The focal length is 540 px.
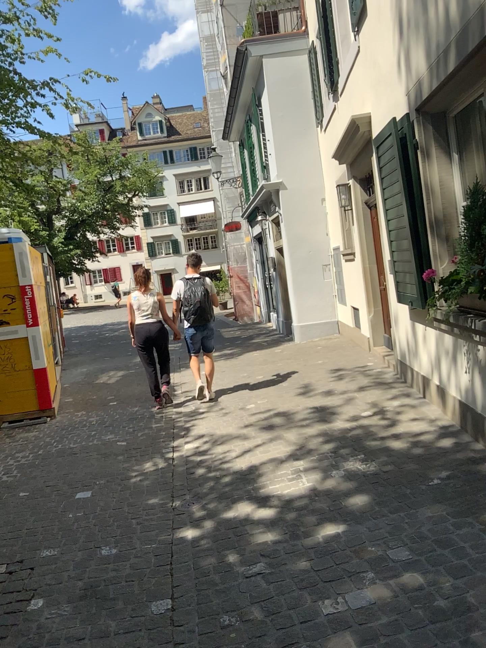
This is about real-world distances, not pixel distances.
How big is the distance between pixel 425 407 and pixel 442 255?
51.3 inches

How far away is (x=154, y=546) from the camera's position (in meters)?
3.05

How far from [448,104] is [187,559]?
3416mm

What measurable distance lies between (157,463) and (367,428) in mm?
1731

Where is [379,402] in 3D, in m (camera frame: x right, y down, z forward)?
(1.25, 0.74, 4.99)

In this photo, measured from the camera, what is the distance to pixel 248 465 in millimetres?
4043

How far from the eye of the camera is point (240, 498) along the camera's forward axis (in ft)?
11.4

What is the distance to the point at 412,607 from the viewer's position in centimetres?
216

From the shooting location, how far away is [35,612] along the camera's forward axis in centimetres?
255

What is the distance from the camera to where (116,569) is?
2855 millimetres

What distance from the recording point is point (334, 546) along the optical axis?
2.70m

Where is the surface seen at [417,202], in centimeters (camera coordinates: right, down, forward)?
(134, -93, 418)

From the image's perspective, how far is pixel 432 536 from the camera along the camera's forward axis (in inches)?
103

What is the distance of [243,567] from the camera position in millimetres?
2682

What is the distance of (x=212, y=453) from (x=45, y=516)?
1.37 metres

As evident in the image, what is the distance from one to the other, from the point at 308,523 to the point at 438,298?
215 cm

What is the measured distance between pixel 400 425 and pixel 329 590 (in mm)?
2124

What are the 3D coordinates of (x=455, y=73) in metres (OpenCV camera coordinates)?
(1.28, -1.51, 3.28)
